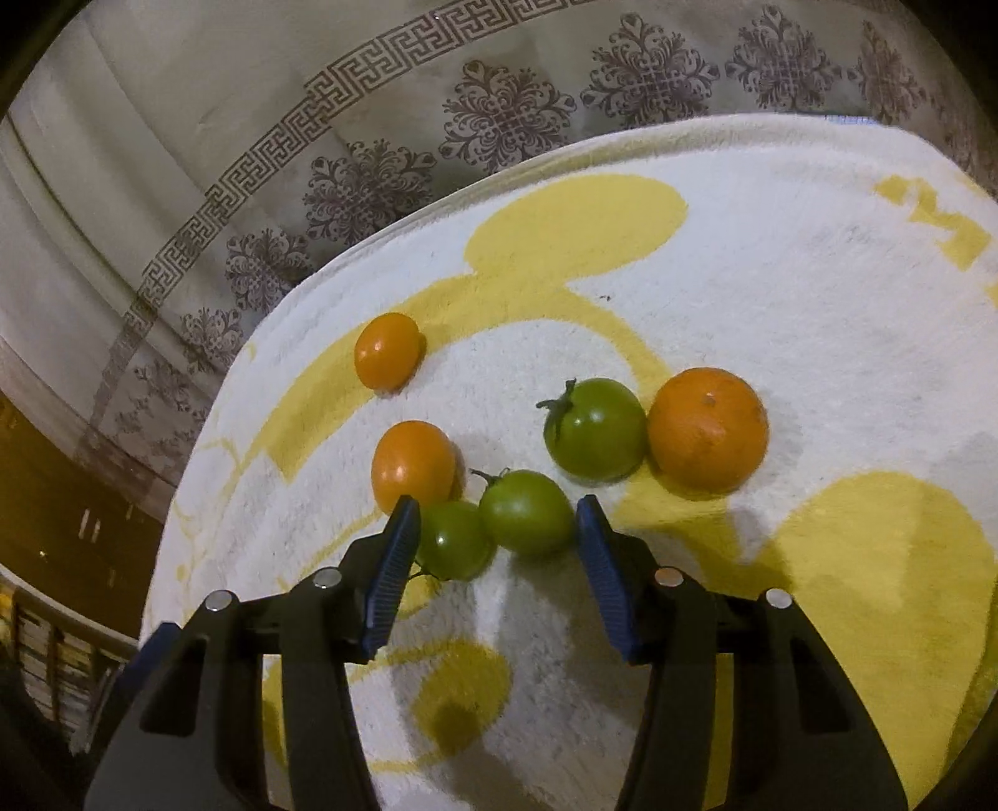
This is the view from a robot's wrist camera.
Quick check: width of the larger green tomato at column 594, row 426?
Answer:
3.3 centimetres
Estimate how far the larger green tomato at column 594, row 426 lies from the orange fruit at column 708, row 426 in the physical scene.
Answer:
3.5 centimetres
